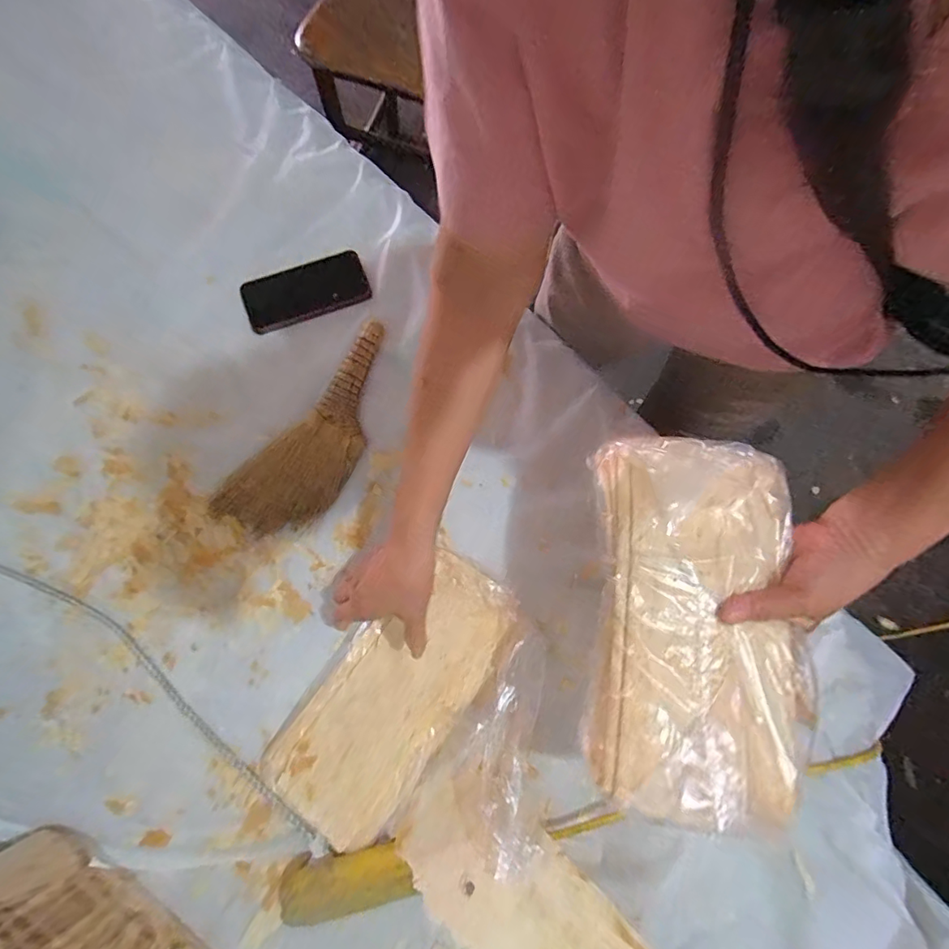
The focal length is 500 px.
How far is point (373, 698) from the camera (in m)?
0.538
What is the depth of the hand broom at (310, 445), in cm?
61.7
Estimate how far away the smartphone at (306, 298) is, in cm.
67.2
